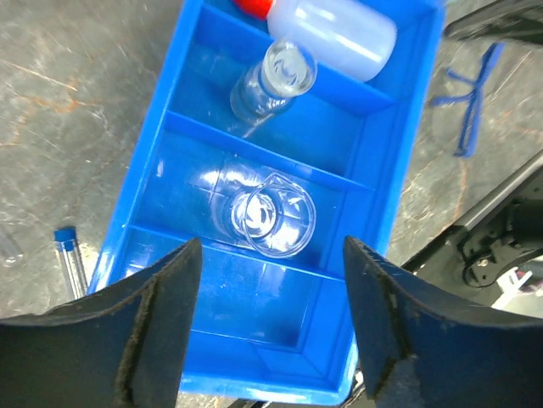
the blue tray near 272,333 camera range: 31.6 cm
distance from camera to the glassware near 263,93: 23.6 cm
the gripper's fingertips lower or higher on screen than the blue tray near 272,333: higher
